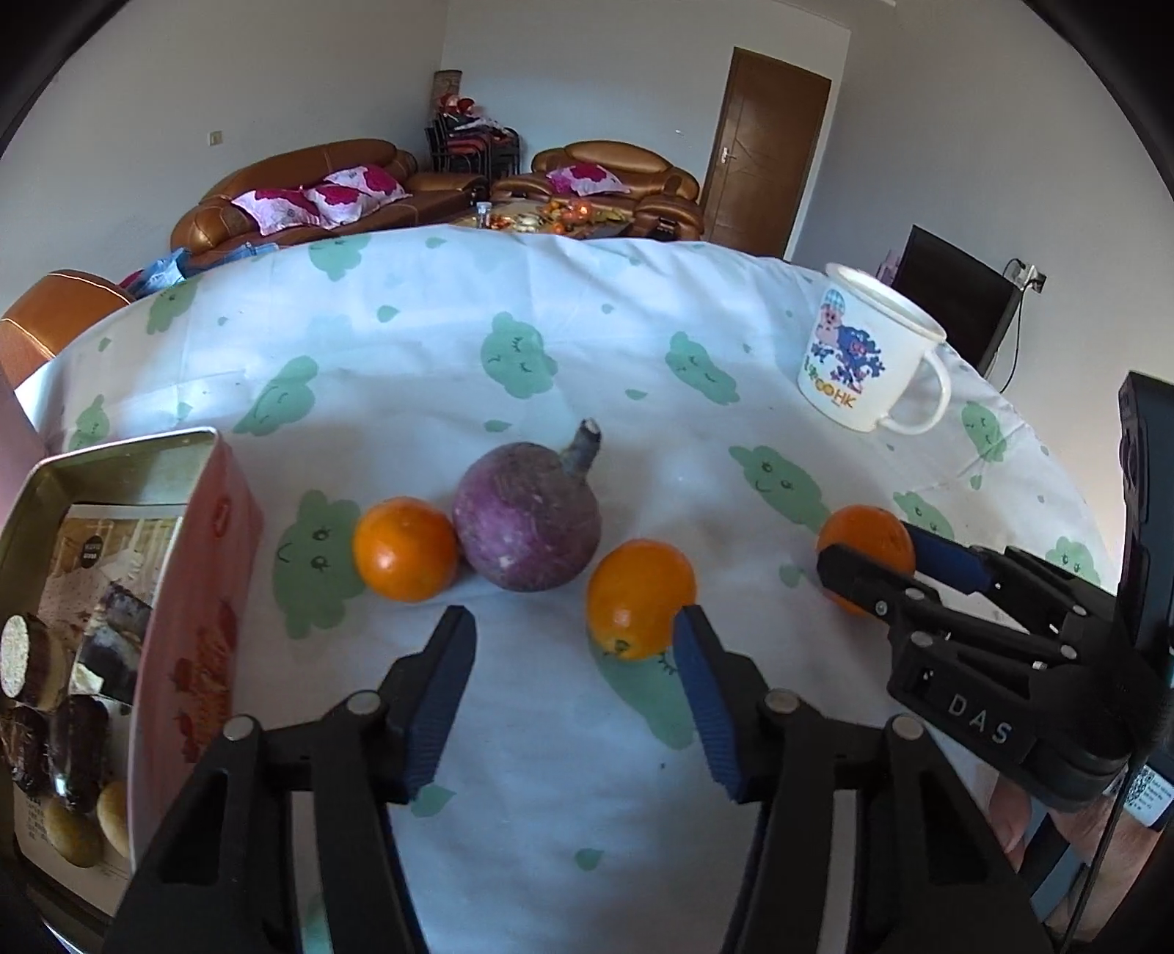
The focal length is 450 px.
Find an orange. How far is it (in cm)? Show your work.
Location: (637, 588)
Opposite edges: (607, 652), (668, 544)
Apparent span = √((668 - 607)² + (652 - 544)²) = 124 px
Actual span ≈ 3.9 cm
Depth = focal length × actual span / apparent span = 450 × 3.9 / 124 = 14.2 cm
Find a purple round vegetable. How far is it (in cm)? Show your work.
Location: (527, 521)
Opposite edges: (516, 442), (560, 585)
Apparent span = √((560 - 516)² + (585 - 442)²) = 150 px
Actual span ≈ 4.8 cm
Depth = focal length × actual span / apparent span = 450 × 4.8 / 150 = 14.4 cm
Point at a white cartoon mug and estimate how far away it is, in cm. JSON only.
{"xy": [870, 339], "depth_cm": 22.4}
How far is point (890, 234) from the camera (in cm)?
180.5
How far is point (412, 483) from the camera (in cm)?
18.6
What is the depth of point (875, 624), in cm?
16.4
